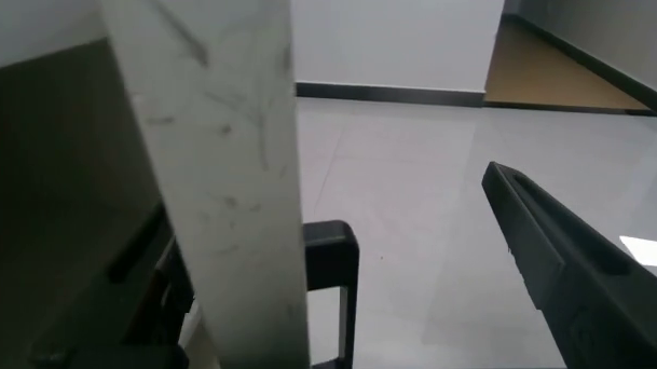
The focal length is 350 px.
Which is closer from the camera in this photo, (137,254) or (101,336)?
(101,336)

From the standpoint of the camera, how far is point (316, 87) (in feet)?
4.846

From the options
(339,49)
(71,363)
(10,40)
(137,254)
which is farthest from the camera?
(339,49)

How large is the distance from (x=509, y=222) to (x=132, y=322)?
102 mm

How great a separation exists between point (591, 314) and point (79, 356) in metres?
0.101

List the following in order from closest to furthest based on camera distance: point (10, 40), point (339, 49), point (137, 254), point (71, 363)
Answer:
1. point (71, 363)
2. point (137, 254)
3. point (10, 40)
4. point (339, 49)

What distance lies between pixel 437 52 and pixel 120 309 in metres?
1.562

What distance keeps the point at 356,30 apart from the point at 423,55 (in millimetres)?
296

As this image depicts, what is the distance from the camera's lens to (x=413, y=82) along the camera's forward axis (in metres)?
1.526

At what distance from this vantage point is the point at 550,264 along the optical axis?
85 millimetres

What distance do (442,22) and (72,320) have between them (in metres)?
1.551

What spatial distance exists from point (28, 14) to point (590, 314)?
280 mm

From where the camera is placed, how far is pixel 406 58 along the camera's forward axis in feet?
4.735

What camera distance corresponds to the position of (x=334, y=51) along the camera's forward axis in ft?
4.652

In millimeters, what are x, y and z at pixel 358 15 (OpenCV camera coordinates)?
(112, -642, 1346)

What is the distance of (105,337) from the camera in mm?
64

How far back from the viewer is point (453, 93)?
1505mm

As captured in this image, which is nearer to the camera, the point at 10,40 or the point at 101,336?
the point at 101,336

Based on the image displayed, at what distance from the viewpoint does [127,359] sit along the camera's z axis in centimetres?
6.1

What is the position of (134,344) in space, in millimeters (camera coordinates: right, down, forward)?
(-38, 31, 67)

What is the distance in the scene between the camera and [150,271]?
7.8 centimetres

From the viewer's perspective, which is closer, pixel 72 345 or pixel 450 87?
pixel 72 345

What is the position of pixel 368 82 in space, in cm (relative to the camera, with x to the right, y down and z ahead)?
(16.6, -43.1, 149.9)
